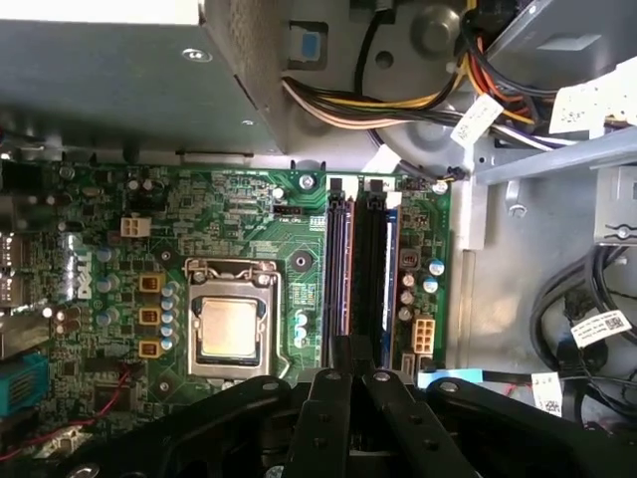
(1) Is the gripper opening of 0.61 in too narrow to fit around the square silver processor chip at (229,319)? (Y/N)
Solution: Y.
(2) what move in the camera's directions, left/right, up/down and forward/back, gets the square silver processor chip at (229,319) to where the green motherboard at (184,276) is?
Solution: Left by 1.0 in / up by 0.9 in / forward by 0.1 in.
